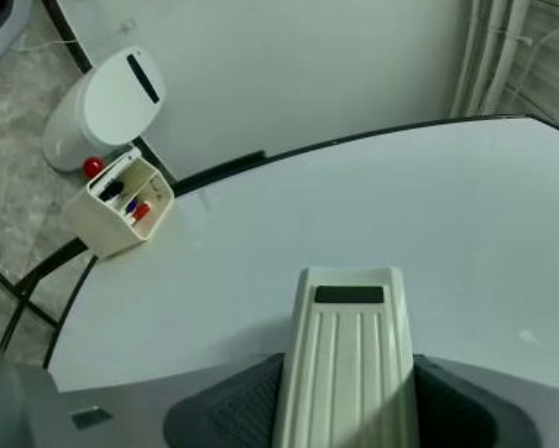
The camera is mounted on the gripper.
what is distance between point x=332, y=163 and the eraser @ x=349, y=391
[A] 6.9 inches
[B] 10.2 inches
B
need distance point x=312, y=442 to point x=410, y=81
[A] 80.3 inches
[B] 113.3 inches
A
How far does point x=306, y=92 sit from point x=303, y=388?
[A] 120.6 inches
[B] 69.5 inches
B
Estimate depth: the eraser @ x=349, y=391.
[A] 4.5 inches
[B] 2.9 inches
B
